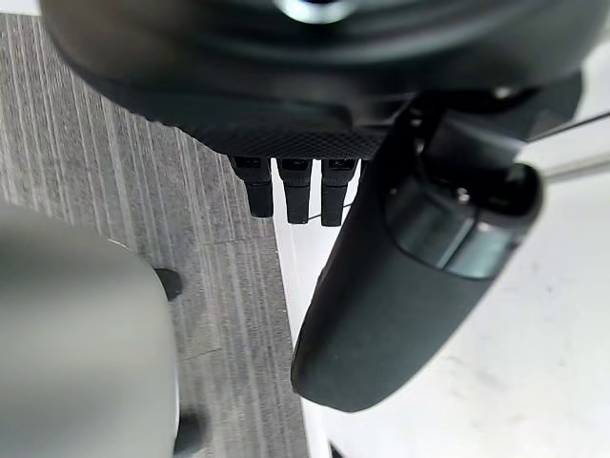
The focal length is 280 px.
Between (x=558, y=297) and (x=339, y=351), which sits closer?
(x=339, y=351)

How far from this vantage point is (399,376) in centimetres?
6.6

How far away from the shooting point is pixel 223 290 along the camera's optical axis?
0.604 m

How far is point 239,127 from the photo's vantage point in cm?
6.4

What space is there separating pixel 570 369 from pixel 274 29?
25.0 cm

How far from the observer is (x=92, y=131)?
51.3 cm

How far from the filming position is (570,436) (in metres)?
0.189

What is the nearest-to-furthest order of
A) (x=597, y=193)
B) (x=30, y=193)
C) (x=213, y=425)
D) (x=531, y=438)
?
(x=597, y=193) < (x=531, y=438) < (x=30, y=193) < (x=213, y=425)

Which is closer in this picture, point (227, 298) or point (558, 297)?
point (558, 297)

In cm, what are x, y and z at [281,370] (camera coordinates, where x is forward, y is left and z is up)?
(65.6, 8.8, -29.1)

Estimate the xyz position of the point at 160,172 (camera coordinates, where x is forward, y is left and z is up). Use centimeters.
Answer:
(55.8, 31.3, 14.1)

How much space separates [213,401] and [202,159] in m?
0.498

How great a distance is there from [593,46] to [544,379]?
0.230 metres

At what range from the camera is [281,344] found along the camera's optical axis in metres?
0.659

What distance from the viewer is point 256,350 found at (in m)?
0.631

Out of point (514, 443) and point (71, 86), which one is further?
point (71, 86)

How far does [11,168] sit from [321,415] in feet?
2.331

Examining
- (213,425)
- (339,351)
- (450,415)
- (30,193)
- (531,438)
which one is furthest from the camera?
(213,425)

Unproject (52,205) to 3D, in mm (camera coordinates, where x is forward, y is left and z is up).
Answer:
(483, 458, 66)

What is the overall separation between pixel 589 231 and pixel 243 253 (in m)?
0.565

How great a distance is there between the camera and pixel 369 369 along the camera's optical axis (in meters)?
0.065

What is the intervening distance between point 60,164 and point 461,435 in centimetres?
70.4

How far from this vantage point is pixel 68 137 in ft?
1.628
